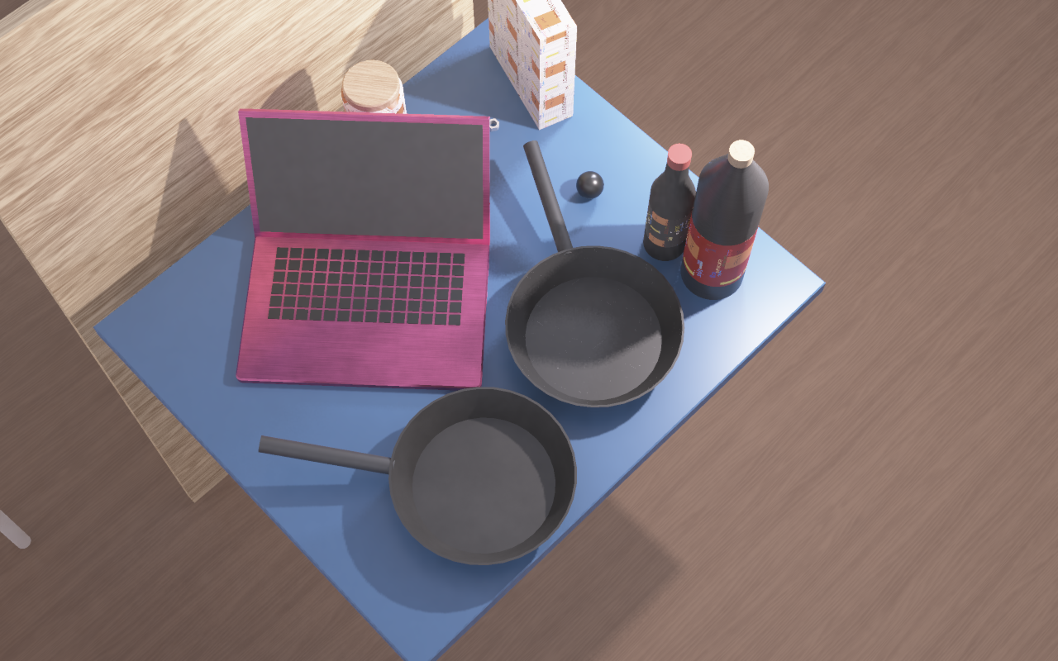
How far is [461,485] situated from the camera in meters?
1.835

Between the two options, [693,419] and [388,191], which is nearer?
[388,191]

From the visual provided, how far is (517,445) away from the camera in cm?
185.8

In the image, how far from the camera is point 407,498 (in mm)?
1813

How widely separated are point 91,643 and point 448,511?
1140mm

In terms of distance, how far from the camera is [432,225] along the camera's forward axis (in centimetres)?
196.1

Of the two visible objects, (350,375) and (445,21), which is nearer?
(350,375)

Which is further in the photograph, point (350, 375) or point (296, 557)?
point (296, 557)

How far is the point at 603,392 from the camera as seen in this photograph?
1890 mm

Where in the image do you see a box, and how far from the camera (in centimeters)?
[536, 54], 192.3 centimeters

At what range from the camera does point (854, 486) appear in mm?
2766

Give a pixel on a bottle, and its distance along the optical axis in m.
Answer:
[670,206], 1.851 m

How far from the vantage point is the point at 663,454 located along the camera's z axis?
279.6 centimetres

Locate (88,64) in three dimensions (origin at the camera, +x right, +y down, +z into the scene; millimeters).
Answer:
(-524, -316, 1679)

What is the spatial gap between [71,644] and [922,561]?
5.289 feet

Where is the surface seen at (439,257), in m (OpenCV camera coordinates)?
(-0.125, -0.102, 1.970)

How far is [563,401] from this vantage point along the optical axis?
1841 millimetres

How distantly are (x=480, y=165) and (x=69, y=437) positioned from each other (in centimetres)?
132.3

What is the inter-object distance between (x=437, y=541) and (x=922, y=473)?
132.6 cm
